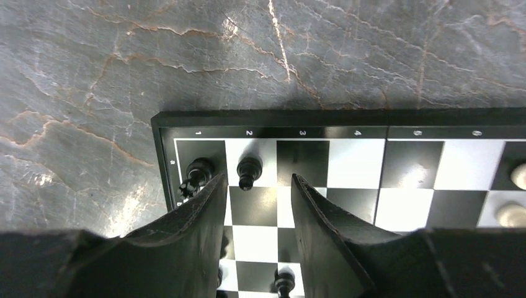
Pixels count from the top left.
[request] Quick question, how long is the small black pawn at column 249, row 167? (Unit: centimetres)
[reply] 2.0
[request] How wide is the small black pawn at column 249, row 167 from the gripper's point of view? (Unit: centimetres)
[reply] 1.4
[request] Tell me how far into the scene the black-and-white checked chessboard at column 415, row 178 sits, measured from the camera. (Unit: centimetres)
[reply] 16.2
